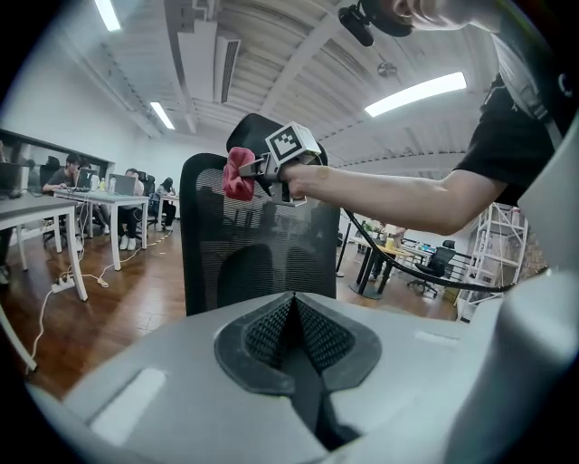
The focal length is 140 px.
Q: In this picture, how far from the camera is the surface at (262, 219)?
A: Roughly 34.9 centimetres.
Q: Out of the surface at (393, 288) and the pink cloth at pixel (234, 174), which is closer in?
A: The pink cloth at pixel (234, 174) is closest.
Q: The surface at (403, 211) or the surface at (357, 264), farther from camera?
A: It would be the surface at (357, 264).
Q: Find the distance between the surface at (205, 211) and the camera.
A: 27.7 centimetres from the camera.
